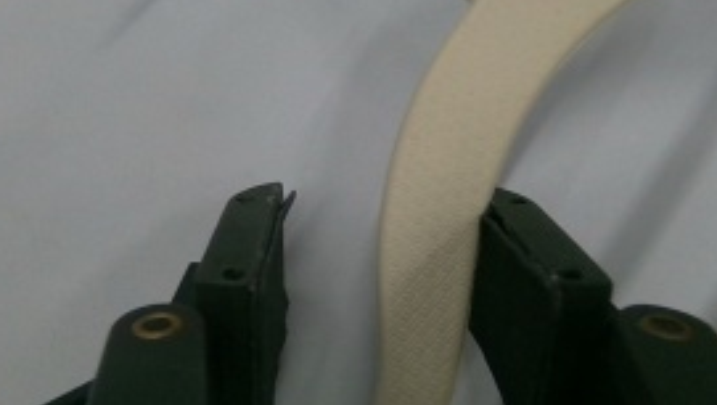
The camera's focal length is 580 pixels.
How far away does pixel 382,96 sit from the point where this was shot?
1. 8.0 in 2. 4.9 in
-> 2
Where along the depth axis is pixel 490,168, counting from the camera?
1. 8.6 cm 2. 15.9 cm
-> 1
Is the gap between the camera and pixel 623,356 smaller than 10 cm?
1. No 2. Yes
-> 2
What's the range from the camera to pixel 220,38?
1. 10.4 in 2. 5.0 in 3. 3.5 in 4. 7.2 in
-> 2
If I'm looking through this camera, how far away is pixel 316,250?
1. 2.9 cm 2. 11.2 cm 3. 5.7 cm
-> 2
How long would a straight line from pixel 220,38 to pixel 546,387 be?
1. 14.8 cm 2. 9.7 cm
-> 2
